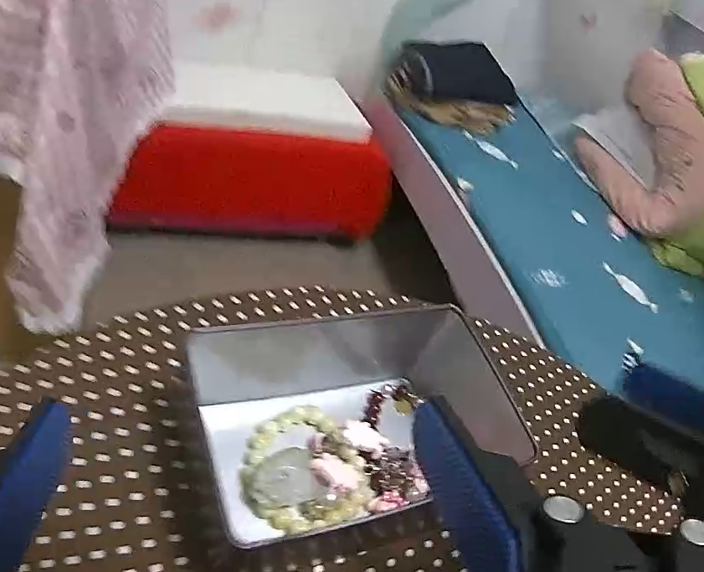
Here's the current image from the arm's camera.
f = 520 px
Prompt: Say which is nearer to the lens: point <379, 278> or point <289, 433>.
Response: Point <289, 433>

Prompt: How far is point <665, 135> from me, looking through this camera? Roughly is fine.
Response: 1.2 m

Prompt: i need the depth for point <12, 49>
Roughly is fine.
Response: 0.5 m

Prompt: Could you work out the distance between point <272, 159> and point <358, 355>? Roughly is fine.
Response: 1.0 m

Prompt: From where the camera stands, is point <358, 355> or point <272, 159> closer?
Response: Point <358, 355>

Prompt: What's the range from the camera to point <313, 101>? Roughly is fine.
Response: 1.3 m

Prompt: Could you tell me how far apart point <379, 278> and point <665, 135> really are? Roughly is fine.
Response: 1.0 m

